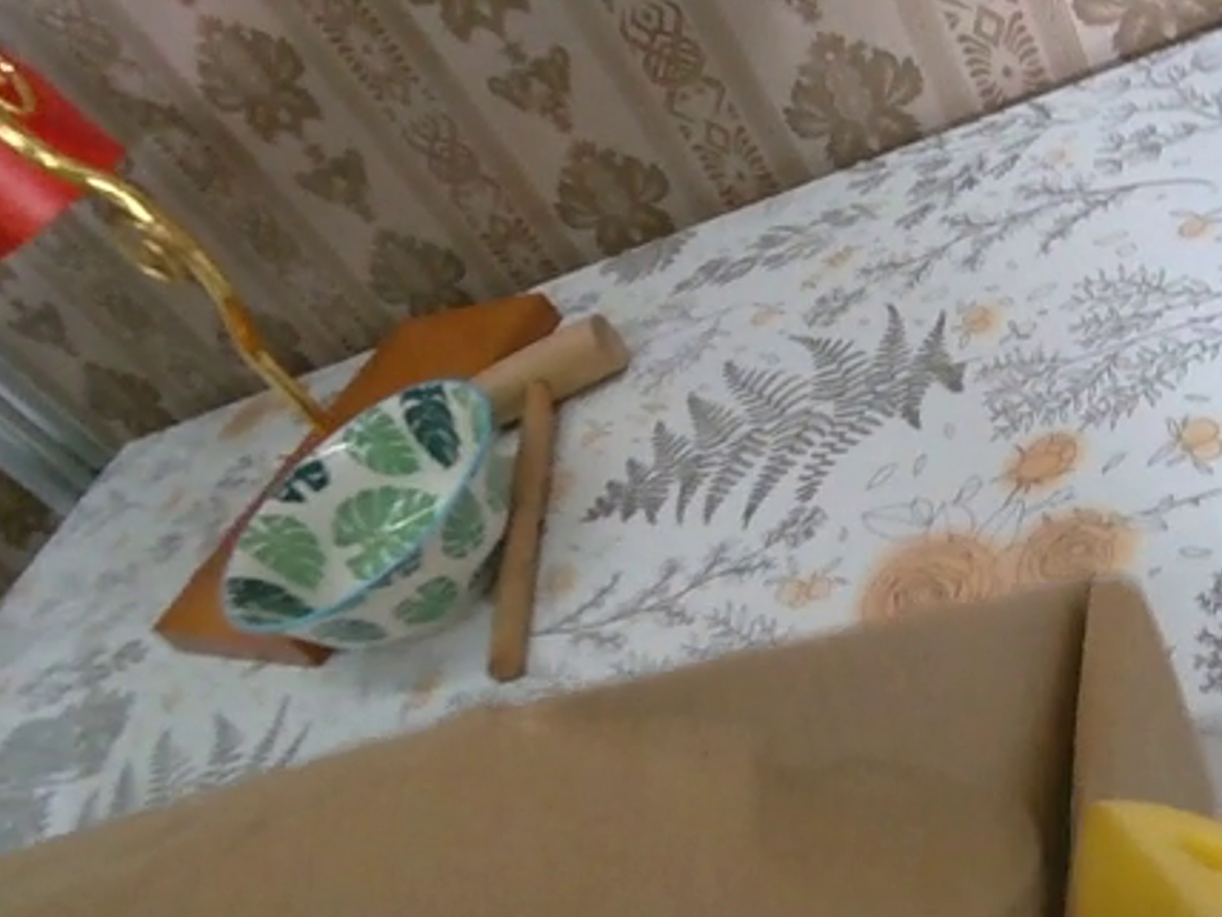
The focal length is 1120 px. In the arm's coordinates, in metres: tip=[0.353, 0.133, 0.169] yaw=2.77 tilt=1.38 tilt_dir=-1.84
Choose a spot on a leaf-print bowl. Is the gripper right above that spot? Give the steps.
Leaf-print bowl: pixel (369, 544)
Going straight down, the gripper lands: below the image
Gap right in the image ≈ -0.255 m
Gap up in the image ≈ 0.293 m
Image right, in the arm's axes = (cos(yaw), sin(yaw)) = (cos(2.77), sin(2.77)) = (-0.932, 0.363)
Image up, in the arm's axes = (-sin(yaw), cos(yaw)) = (-0.363, -0.932)
Move = gap right × image right + gap up × image up = -0.255 × (-0.932, 0.363) + 0.293 × (-0.363, -0.932) = (0.131, -0.366) m
Target = tip + move = (0.353, 0.133) + (0.131, -0.366) = (0.484, -0.233) m
Distance to move = √(0.131² + (-0.366)²) = 0.389 m
Lined up (within 0.02 m)? 0.389 ≥ 0.02, so no
